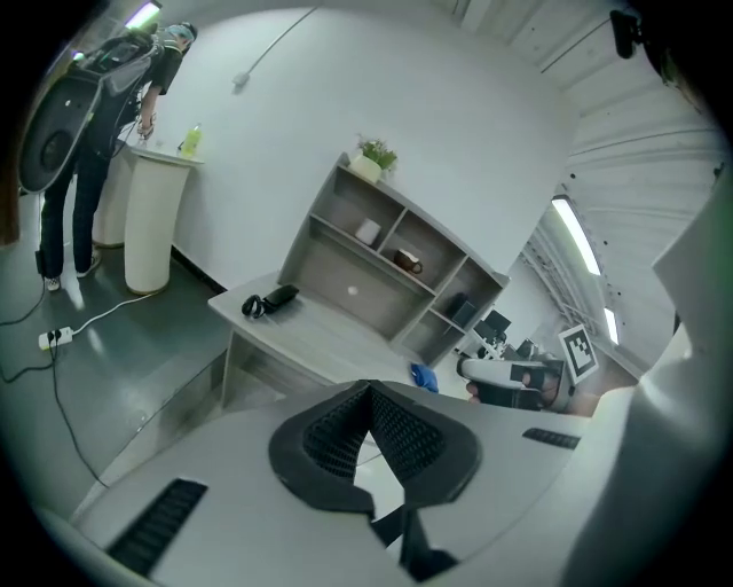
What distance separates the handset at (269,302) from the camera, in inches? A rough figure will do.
roughly 20 inches
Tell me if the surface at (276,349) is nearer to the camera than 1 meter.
yes
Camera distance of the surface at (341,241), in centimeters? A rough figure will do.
roughly 76 centimeters
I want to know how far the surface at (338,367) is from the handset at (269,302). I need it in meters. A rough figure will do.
roughly 0.30 meters
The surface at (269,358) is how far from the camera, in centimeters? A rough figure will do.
roughly 83 centimeters
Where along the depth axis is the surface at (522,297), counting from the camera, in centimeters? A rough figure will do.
roughly 313 centimeters
